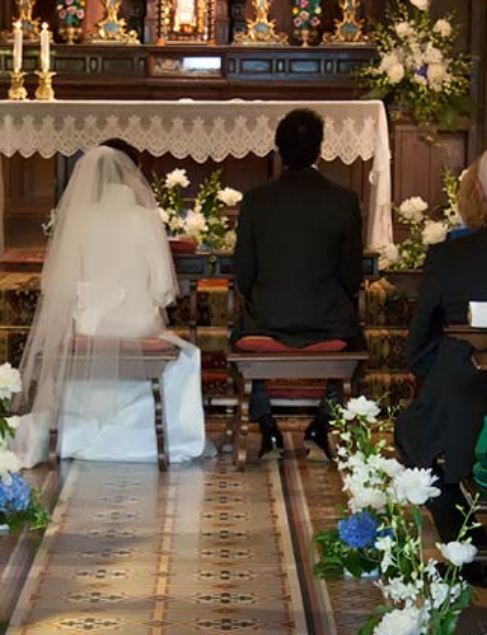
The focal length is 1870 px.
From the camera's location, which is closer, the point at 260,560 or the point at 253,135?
the point at 260,560

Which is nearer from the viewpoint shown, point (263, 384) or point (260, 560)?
point (260, 560)

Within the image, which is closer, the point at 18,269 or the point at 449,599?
the point at 449,599

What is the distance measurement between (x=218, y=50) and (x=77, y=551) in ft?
28.5

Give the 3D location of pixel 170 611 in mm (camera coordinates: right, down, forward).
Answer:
(-251, 1005, 6412)

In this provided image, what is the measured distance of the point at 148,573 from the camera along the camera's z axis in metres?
6.90

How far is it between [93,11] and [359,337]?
25.9 ft

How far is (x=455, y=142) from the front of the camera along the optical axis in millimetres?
16427

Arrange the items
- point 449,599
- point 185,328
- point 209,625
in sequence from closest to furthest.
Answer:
point 449,599 → point 209,625 → point 185,328

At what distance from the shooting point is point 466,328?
21.3 feet

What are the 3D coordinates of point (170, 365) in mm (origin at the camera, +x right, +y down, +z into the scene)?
(-351, 228, 8948)

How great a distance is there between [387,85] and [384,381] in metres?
2.93

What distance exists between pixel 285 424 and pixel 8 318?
224 centimetres

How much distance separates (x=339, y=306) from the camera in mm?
8777

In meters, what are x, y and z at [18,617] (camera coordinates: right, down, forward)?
(-0.76, 1.01, 6.32)

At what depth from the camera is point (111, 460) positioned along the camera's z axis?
8.91 metres

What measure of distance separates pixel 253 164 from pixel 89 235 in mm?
6382

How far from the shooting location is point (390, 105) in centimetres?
1553

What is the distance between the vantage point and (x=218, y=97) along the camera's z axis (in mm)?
15351

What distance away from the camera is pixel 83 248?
8.81 m

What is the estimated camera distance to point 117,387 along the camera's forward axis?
8.81m

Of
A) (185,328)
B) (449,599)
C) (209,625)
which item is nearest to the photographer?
(449,599)

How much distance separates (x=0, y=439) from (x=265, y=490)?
1523 millimetres
